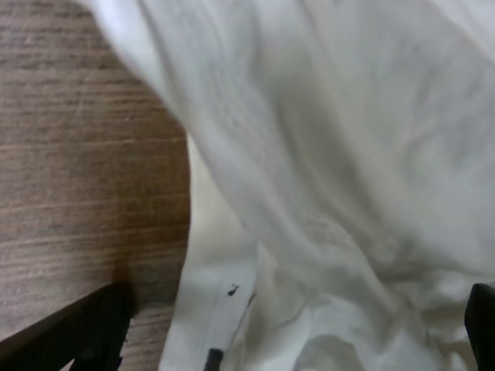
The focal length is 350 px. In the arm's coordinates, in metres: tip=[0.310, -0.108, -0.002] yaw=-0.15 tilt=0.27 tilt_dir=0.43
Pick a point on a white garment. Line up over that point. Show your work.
White garment: pixel (410, 112)
Spot straight below the gripper: (291, 290)
Offset right in the image ≈ 0.036 m
Offset up in the image ≈ 0.048 m
Image right, in the arm's axes = (cos(yaw), sin(yaw)) = (cos(-0.15), sin(-0.15)) = (0.989, -0.149)
Image up, in the arm's axes = (-sin(yaw), cos(yaw)) = (0.149, 0.989)
Move = offset right × image right + offset up × image up = 0.036 × (0.989, -0.149) + 0.048 × (0.149, 0.989) = (0.043, 0.042) m
Target = tip + move = (0.310, -0.108) + (0.043, 0.042) = (0.353, -0.066) m
Length of the move = √(0.043² + 0.042²) = 0.060 m
Lined up before the move (within 0.02 m)? 0.060 ≥ 0.02, so no
